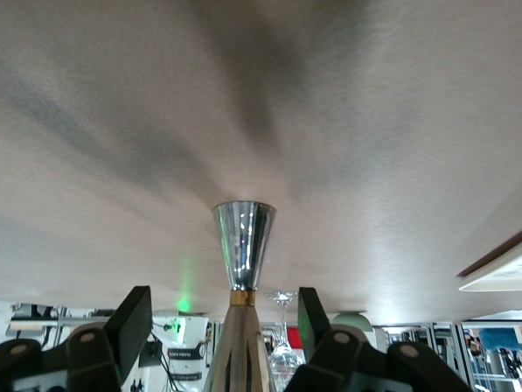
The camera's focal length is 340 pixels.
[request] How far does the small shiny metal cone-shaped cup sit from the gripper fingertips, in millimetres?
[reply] 31 millimeters
